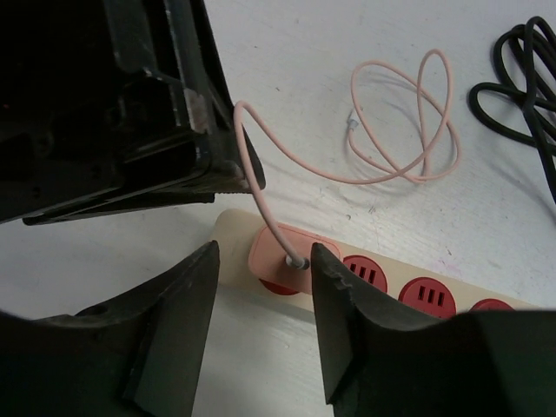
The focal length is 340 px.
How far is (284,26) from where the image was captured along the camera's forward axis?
12.15 inches

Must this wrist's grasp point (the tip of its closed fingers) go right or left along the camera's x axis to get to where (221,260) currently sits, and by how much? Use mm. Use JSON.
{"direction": "left", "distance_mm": 27}

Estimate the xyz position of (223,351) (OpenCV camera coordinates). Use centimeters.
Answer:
(-3.4, 8.6, 21.1)

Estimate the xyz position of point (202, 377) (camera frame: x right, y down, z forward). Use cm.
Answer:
(-4.6, 9.9, 20.4)

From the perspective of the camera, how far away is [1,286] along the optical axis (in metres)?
0.205

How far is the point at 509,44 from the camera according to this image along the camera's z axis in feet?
1.124

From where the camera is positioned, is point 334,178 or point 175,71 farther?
point 334,178

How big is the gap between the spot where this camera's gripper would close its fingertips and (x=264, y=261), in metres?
0.047

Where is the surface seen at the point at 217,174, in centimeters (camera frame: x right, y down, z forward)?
(-1.5, -1.0, 8.3)

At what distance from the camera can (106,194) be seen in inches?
3.02

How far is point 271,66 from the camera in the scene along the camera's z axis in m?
0.291

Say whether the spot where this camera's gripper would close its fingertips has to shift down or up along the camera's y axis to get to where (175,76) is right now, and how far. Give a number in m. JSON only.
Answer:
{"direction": "up", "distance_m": 0.046}

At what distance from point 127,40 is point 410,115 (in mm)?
279

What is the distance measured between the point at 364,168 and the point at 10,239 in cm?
25.1

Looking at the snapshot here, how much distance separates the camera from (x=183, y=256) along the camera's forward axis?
0.227 meters

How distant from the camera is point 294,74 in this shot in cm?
29.2

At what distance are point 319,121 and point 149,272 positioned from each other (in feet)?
0.569

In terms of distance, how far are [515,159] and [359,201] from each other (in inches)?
6.13

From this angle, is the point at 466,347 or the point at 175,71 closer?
the point at 466,347

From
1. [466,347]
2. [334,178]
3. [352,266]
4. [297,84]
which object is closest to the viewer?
[466,347]

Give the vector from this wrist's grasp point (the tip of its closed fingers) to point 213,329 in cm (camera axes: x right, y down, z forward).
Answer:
(-3.5, 5.7, 6.5)

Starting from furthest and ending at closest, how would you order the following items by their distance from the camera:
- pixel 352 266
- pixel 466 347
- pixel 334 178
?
pixel 334 178 > pixel 352 266 > pixel 466 347

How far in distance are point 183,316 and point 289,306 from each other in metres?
0.138

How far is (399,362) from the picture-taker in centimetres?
5.1

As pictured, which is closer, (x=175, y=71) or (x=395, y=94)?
(x=175, y=71)

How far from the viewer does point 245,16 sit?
0.306m

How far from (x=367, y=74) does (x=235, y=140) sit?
22.1cm
